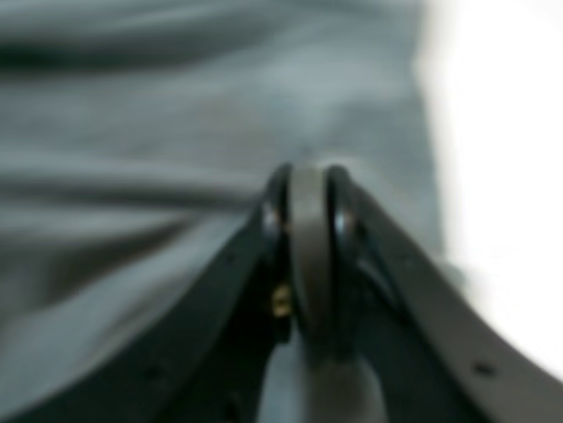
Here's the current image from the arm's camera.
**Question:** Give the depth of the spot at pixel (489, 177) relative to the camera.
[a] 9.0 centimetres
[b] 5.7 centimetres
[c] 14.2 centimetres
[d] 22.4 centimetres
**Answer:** [c] 14.2 centimetres

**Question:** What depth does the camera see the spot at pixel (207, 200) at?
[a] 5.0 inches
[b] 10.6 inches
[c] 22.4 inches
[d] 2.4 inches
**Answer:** [a] 5.0 inches

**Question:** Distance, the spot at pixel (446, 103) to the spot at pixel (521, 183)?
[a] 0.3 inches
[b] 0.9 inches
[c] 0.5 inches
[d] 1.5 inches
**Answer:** [d] 1.5 inches

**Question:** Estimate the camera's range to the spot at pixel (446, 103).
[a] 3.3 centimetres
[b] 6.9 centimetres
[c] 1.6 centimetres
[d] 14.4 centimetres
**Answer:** [d] 14.4 centimetres

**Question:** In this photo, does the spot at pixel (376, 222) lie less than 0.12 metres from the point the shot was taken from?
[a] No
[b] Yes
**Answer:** [b] Yes

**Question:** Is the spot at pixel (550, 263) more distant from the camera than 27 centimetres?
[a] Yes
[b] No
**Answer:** [b] No

